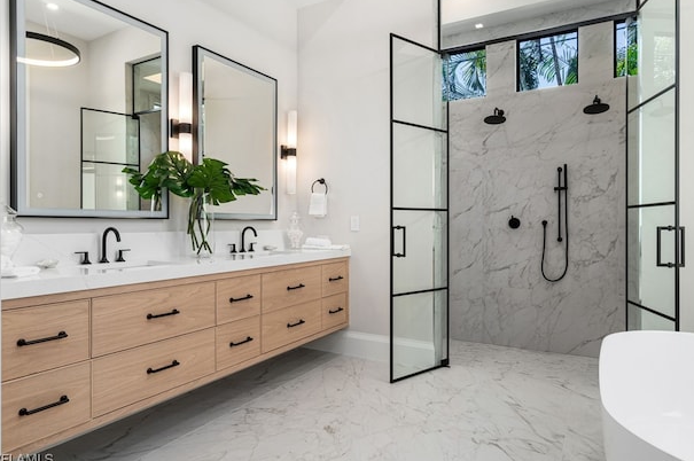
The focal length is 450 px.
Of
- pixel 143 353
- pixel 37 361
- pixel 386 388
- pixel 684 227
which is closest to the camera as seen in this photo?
pixel 37 361

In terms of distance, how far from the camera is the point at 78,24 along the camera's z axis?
2461 millimetres

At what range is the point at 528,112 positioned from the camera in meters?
4.10

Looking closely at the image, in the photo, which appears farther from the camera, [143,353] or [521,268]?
[521,268]

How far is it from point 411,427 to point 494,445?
0.45 m

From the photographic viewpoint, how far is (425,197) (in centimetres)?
350

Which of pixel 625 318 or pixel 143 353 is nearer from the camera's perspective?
pixel 143 353

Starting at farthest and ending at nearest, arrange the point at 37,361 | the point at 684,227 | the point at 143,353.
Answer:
the point at 684,227, the point at 143,353, the point at 37,361

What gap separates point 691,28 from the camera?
257cm

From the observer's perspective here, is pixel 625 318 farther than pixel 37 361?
Yes

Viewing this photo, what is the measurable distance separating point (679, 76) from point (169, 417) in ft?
11.5

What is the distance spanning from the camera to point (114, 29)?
8.62 ft

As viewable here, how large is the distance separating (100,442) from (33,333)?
97cm

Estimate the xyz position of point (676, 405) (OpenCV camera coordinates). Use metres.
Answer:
(1.57, 0.84, 2.19)

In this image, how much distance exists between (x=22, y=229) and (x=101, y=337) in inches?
28.4

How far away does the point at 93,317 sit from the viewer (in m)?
1.87

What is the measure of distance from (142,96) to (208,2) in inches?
39.0

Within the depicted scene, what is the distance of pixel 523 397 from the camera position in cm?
299

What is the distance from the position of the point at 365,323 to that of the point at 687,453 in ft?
7.51

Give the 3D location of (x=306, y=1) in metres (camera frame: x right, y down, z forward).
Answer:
(-0.36, -2.05, 4.05)

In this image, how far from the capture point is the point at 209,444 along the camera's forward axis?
232 centimetres

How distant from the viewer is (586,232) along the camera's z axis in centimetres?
389

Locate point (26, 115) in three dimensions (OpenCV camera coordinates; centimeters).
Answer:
(-158, -57, 222)
